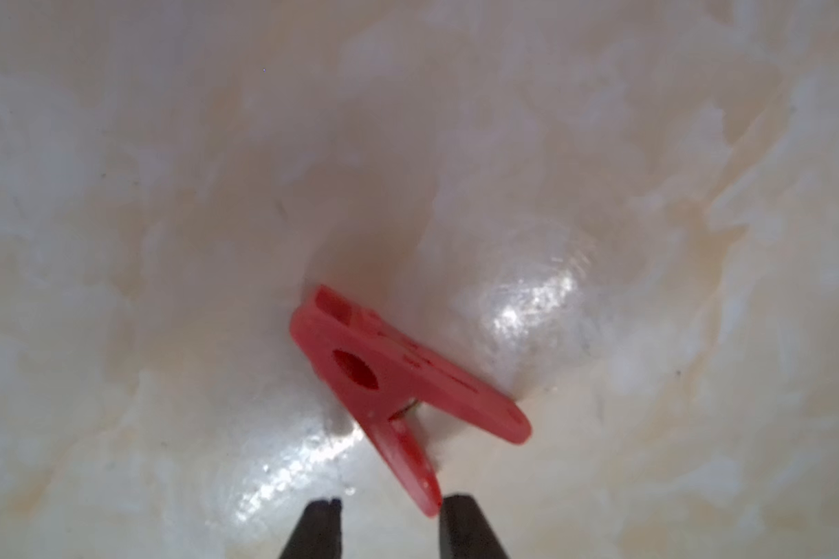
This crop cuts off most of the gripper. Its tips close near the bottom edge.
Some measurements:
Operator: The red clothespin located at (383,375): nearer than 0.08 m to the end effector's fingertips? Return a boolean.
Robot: True
